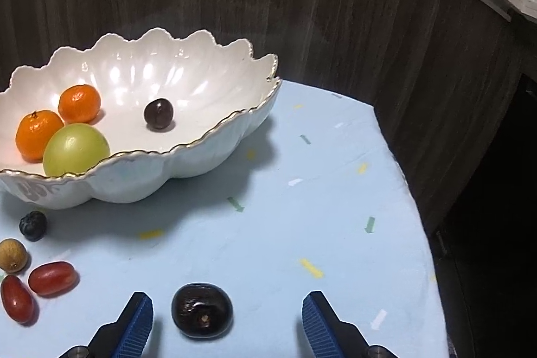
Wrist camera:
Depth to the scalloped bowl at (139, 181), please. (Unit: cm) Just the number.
14.0
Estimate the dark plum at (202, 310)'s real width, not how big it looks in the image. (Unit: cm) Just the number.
2.8
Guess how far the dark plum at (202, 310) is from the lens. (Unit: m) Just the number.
0.123
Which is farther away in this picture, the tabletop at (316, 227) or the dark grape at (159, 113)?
dark grape
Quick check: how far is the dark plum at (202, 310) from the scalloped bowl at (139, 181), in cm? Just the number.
7.1
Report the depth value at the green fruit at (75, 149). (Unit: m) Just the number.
0.159
